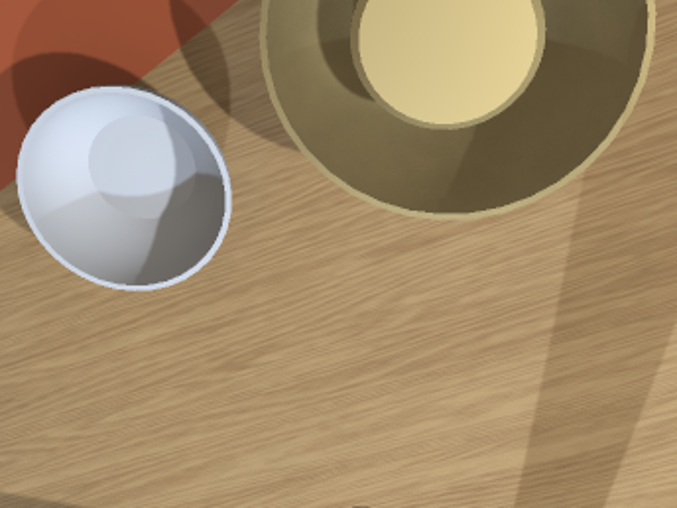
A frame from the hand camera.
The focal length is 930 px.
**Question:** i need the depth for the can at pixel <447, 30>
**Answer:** Estimated at 40.5 centimeters.

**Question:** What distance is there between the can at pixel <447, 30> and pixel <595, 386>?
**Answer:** 23.1 centimeters

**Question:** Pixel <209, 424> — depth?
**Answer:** It's 56.1 centimeters away.

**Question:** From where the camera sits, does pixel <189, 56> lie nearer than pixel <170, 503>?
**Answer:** yes

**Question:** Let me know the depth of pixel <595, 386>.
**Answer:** The camera is 52.9 centimeters from pixel <595, 386>.

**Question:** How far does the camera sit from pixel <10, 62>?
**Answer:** Around 46.8 centimeters.

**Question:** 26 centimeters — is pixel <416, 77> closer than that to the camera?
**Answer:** no

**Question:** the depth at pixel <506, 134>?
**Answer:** That's 44.7 centimeters.

